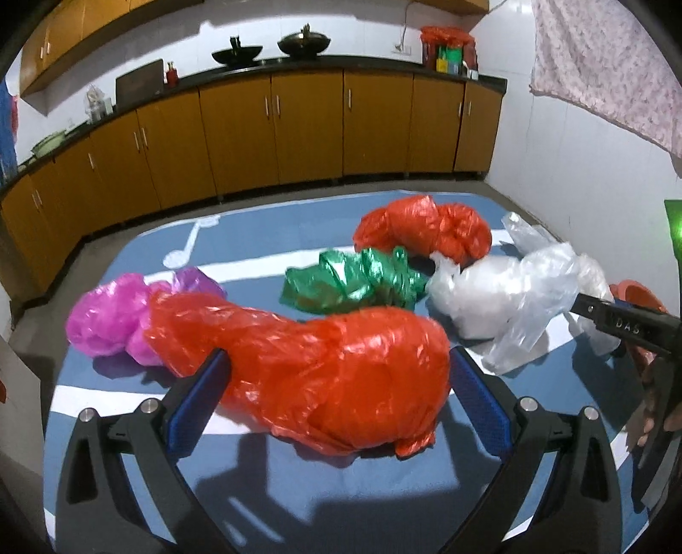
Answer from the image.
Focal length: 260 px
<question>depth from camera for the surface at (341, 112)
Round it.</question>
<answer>about 122cm</answer>
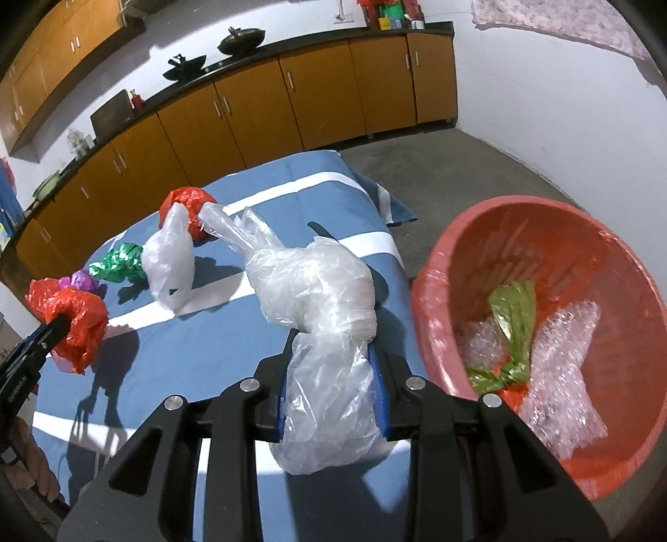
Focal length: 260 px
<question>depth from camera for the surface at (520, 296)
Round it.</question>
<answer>about 24cm</answer>
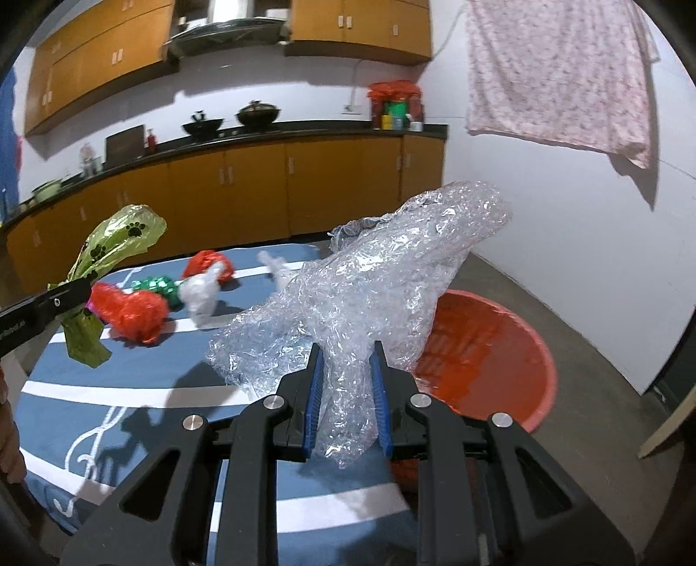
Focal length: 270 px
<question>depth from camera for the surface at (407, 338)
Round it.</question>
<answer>about 12cm</answer>
